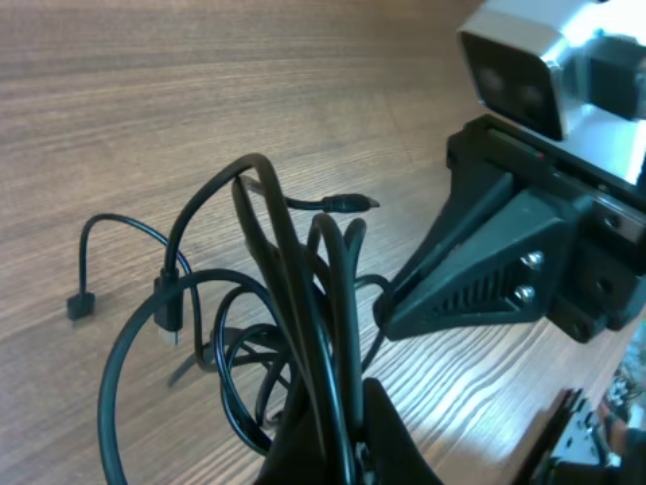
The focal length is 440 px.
The spot at pixel (58, 131) vs the spot at pixel (395, 416): is the first one nearer the camera? Yes or no? -> no
How much distance separates the camera from the spot at pixel (74, 368)? I need it in millimetres. Digits only. -> 272
At what distance from the camera does the spot at pixel (322, 58) appear? I need it in millimetres. Digits only. -> 466
need distance the spot at pixel (299, 266) to the spot at pixel (74, 368)
I need it in millimetres. Digits only. -> 241
How far from the camera would you say the spot at pixel (368, 346) is? I need it in millimetres. Digits only. -> 390
